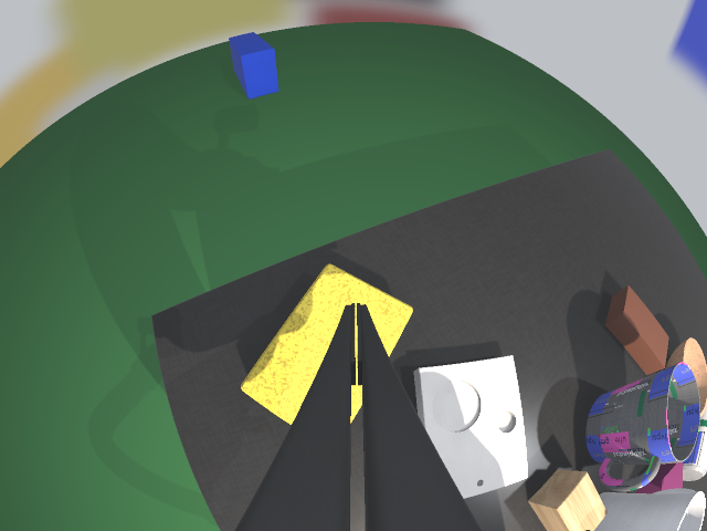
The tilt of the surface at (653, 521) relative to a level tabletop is 90 deg.
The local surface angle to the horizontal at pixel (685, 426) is 89 deg.
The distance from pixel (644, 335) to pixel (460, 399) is 9 inches.
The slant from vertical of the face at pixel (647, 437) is 2 deg.
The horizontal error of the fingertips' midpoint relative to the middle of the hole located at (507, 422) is 5 inches.
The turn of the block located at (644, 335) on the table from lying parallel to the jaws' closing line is 46 deg.
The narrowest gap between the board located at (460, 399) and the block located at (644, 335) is 6 inches.
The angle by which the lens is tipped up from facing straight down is 31 deg.
